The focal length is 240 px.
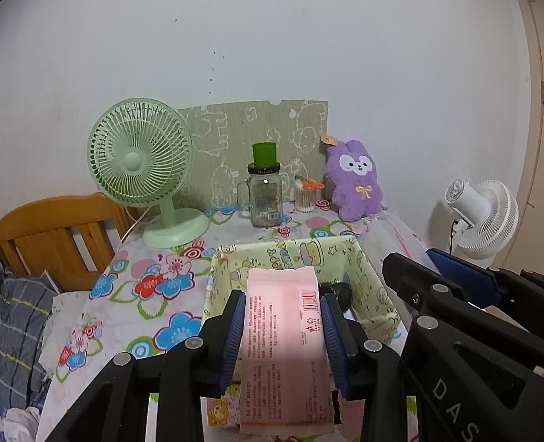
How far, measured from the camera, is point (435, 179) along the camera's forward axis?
723mm

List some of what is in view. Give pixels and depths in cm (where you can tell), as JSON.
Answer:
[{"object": "purple plush bunny", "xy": [356, 179], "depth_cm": 56.3}, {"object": "wooden headboard", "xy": [55, 232]}, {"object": "pink packet", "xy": [283, 350], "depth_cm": 9.8}, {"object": "fabric bin", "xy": [373, 287], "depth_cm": 25.9}, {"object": "small cotton swab tub", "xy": [305, 194], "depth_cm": 61.0}, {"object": "green fan", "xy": [141, 166], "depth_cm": 38.3}]

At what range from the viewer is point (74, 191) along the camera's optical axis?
58.3cm

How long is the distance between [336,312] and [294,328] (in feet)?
0.071

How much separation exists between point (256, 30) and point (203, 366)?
26.34 inches

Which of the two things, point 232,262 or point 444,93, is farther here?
point 444,93

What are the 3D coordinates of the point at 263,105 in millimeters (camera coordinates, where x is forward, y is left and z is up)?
(577, 23, 297)

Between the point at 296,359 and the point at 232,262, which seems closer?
the point at 296,359

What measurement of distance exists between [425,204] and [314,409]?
88.5 cm

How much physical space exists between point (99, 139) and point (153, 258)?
270mm

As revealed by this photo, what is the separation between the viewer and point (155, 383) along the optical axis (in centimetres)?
6.2

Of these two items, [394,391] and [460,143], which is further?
[460,143]

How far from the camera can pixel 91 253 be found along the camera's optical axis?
66.0 cm

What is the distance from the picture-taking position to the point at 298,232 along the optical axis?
0.543m

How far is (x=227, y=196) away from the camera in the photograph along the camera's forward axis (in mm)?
677

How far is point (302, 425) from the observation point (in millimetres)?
72

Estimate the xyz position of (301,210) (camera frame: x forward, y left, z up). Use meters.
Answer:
(0.638, -0.077, 0.028)

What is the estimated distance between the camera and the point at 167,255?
48.0cm
